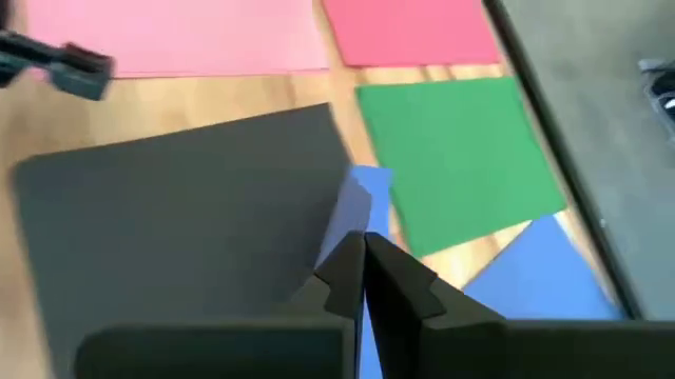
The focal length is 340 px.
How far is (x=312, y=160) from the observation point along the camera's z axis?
40.0 cm

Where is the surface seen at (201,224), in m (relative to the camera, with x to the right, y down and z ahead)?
(-0.134, 0.033, 0.337)

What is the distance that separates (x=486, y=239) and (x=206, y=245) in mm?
347

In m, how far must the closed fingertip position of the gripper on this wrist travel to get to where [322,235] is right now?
0.270

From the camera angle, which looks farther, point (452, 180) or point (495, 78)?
point (495, 78)

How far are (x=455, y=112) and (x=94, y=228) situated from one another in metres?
0.464

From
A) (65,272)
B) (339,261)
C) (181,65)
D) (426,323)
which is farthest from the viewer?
(181,65)

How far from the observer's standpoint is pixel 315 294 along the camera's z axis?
0.065 m

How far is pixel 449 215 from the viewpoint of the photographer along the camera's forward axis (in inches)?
17.43

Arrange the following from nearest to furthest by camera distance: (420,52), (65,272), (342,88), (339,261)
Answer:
(339,261), (65,272), (342,88), (420,52)

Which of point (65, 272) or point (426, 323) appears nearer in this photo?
point (426, 323)

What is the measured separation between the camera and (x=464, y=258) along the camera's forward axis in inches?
16.97

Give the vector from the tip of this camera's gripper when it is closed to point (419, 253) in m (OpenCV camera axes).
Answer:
(0.087, 0.056, 0.302)

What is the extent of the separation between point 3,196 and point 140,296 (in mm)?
141

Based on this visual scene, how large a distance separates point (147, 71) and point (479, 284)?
1.503 ft

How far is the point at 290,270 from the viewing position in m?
0.353

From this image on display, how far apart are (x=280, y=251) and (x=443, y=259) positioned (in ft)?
0.661

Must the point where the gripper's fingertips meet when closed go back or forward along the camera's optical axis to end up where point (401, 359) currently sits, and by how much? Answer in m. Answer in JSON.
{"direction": "back", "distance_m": 0.040}

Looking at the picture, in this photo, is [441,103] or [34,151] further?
[441,103]

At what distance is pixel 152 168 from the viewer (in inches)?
13.27

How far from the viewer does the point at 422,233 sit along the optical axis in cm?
42.1

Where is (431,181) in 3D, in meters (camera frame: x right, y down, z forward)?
(0.123, -0.012, 0.450)

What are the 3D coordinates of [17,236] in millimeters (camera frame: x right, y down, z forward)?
(-268, 38, 283)

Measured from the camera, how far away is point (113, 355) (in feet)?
0.110

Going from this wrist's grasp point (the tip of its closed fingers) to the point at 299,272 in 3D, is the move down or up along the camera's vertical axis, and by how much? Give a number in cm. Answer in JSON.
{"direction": "down", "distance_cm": 6.6}

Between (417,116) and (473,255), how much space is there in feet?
0.658

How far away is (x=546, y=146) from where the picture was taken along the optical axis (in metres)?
0.551
